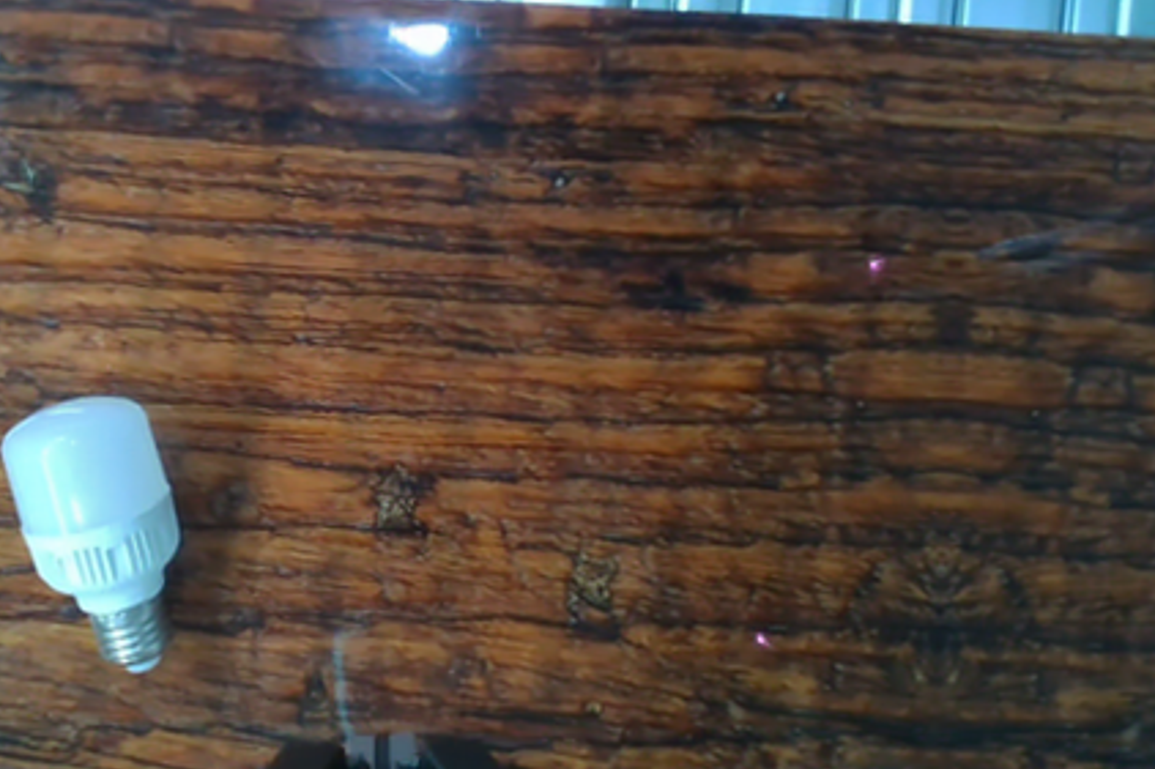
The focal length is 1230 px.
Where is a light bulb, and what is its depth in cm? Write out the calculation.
Location: (91, 496)
Edges: (63, 402), (145, 669)
Apparent size = sqrt((145 - 63)^2 + (669 - 402)^2) = 279 px
True size: about 9.7 cm
Depth = focal length * true size / apparent size = 1230 * 9.7 / 279 = 42.8 cm
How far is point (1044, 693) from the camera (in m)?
0.443
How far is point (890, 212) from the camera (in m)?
0.449
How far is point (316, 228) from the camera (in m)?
0.450
